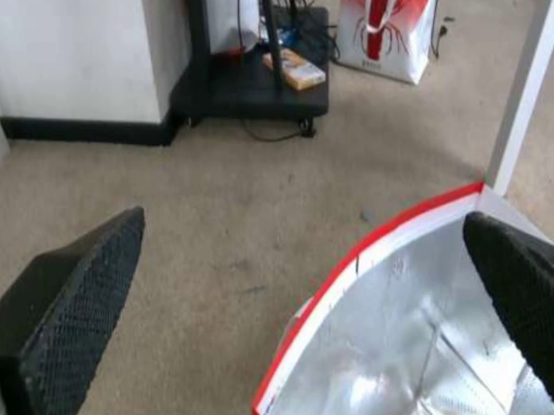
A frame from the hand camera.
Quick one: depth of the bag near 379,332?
366 mm.
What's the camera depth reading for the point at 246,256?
723 mm.
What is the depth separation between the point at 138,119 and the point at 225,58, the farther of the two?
179 mm.
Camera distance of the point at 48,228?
781 mm.
